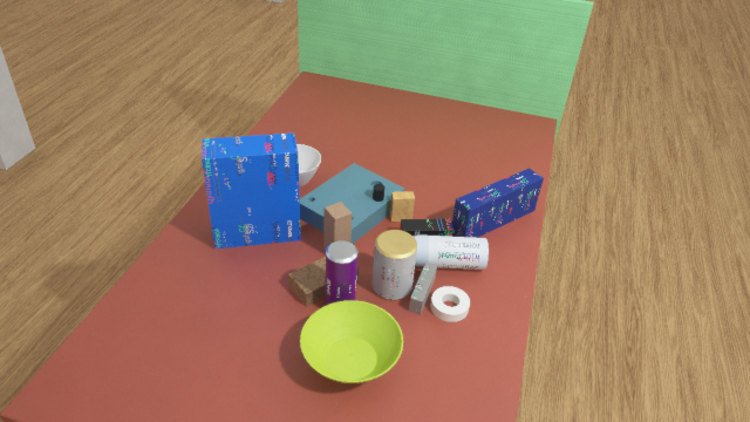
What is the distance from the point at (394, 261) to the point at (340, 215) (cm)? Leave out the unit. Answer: 14.8
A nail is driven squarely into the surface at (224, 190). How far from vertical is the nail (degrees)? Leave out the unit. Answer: 90
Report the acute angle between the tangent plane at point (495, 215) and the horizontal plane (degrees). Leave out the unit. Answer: 90
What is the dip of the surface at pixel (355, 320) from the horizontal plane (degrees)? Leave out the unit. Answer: 51
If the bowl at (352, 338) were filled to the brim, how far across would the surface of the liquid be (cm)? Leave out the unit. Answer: 15.7
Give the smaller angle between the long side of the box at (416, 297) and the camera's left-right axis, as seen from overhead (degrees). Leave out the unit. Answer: 70
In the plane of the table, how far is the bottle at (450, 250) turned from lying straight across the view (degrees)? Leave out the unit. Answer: 1
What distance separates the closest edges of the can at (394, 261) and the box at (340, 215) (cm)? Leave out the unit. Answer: 7.7
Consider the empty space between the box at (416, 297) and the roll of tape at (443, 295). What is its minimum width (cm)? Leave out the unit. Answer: 0.9
